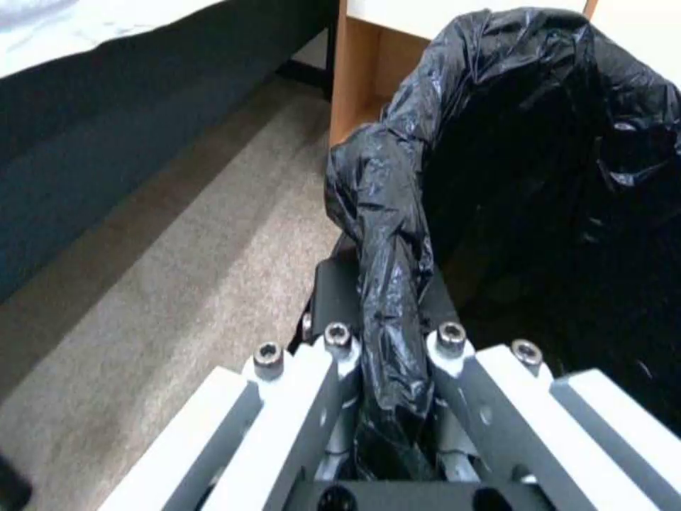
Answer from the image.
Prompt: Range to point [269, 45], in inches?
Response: 25.2in

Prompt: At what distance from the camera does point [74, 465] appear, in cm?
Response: 41.1cm

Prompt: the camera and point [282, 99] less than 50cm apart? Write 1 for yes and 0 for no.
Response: 0

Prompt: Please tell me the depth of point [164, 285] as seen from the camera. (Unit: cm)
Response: 59.0cm

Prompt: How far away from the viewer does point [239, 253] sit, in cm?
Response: 65.6cm

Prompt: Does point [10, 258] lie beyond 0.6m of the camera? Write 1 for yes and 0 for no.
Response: 0

